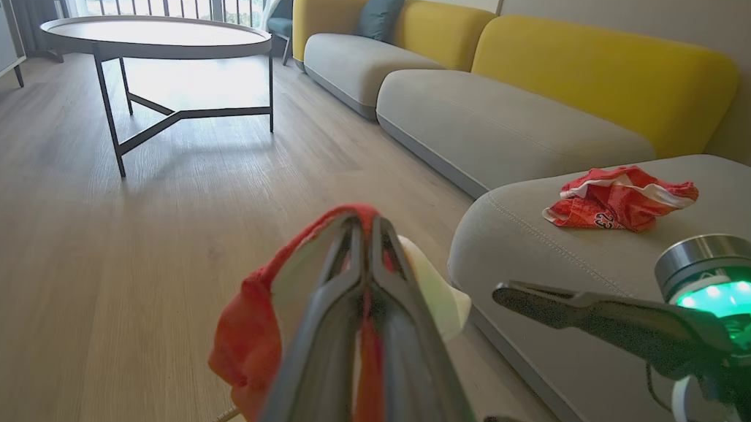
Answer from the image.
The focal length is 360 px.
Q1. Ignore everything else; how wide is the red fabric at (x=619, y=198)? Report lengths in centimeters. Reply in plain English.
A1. The red fabric at (x=619, y=198) measures 11.3 cm across.

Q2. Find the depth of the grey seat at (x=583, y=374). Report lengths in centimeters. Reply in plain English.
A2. The grey seat at (x=583, y=374) has a depth from the camera of 55.4 cm.

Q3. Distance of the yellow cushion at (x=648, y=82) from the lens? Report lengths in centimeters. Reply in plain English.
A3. From the lens, the yellow cushion at (x=648, y=82) is about 130.3 cm away.

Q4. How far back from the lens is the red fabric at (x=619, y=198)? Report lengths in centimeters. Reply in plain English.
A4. In camera coordinates, the red fabric at (x=619, y=198) has a depth of 60.6 cm.

